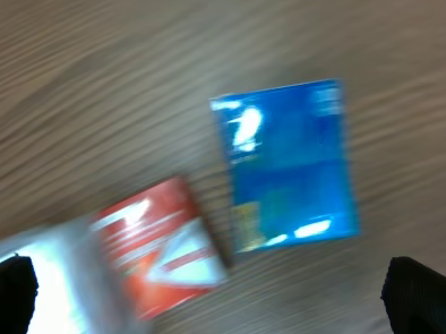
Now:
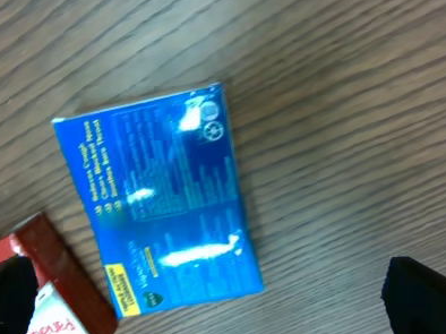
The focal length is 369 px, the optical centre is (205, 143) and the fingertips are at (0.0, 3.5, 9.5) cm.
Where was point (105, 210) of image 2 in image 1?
[247, 160]
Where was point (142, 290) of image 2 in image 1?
[267, 226]
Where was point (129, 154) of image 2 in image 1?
[270, 123]
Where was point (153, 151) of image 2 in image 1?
[289, 119]
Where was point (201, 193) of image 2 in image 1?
[321, 152]
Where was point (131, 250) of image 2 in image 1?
[264, 193]
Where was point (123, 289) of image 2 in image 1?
[253, 224]
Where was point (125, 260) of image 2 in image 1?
[259, 199]
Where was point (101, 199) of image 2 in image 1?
[244, 152]
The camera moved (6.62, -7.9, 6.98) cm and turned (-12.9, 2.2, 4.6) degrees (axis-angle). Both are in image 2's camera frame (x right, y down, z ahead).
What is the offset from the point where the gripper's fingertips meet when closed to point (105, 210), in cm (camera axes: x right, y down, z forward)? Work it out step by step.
In image 1: (247, 160)
Lens distortion: small
Corrected for the turn = (247, 160) rotated by (12.9, -2.2, -4.6) degrees = (231, 73)
Disparity in y = 73 - 210 = -137 px
Pixels from centre = 73 - 143 = -70 px
Depth = (focal length × move down - pixels from centre × move ahead) / disparity = (369 × (-7.9) - (-70) × 6.98) / (-137) = (-2915.1 - (-488.6)) / (-137) = -2426.5 / (-137) = 17.7 cm
Right of the camera = (x - centre x) × depth / focal length = (105 - 205) × 17.7 / 369 = -4.8 cm
Down from the camera = (y - centre y) × depth / focal length = (210 - 143) × 17.7 / 369 = 3.2 cm
Offset = (right, down, depth) - fingertips = (-4.8, 3.2, 17.7) - (0.0, 3.5, 9.5) = (-4.8, -0.3, 8.2) cm
Would closing now pinch that exact spot? no
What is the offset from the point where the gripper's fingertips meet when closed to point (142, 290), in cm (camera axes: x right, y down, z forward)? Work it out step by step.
In image 1: (267, 226)
Lens distortion: small
Corrected for the turn = (267, 226) rotated by (12.9, -2.2, -4.6) degrees = (254, 137)
Disparity in y = 137 - 290 = -153 px
Pixels from centre = 137 - 143 = -6 px
Depth = (focal length × move down - pixels from centre × move ahead) / disparity = (369 × (-7.9) - (-6) × 6.98) / (-153) = (-2915.1 - (-41.88)) / (-153) = -2873.22 / (-153) = 18.8 cm
Right of the camera = (x - centre x) × depth / focal length = (142 - 205) × 18.8 / 369 = -3.2 cm
Down from the camera = (y - centre y) × depth / focal length = (290 - 143) × 18.8 / 369 = 7.5 cm
Offset = (right, down, depth) - fingertips = (-3.2, 7.5, 18.8) - (0.0, 3.5, 9.5) = (-3.2, 4.0, 9.3) cm
Would closing now pinch that exact spot? no
